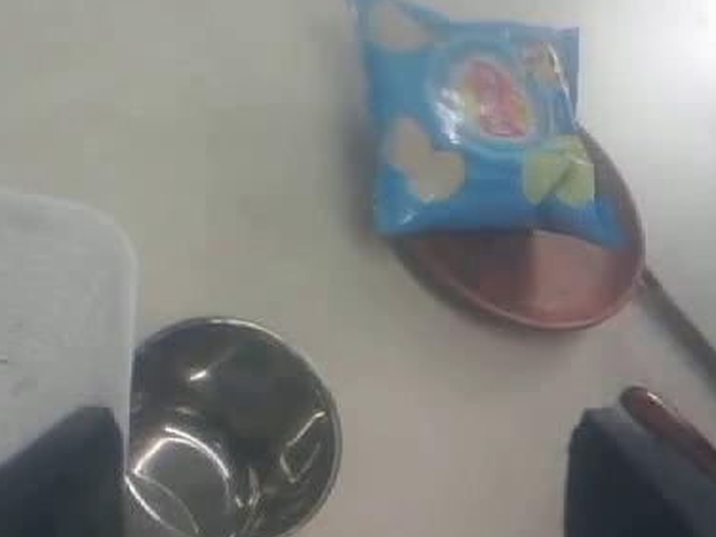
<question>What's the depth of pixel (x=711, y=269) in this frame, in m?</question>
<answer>0.511</answer>
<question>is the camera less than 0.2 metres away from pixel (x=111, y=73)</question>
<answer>No.</answer>
